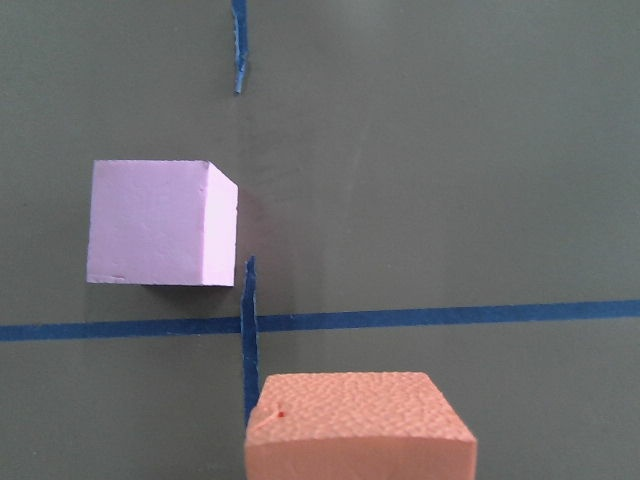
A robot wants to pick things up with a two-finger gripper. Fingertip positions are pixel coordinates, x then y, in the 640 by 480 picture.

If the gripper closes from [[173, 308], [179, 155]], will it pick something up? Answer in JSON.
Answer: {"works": true}

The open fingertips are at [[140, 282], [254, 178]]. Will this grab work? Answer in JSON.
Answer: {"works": false, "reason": "finger_hits_object"}

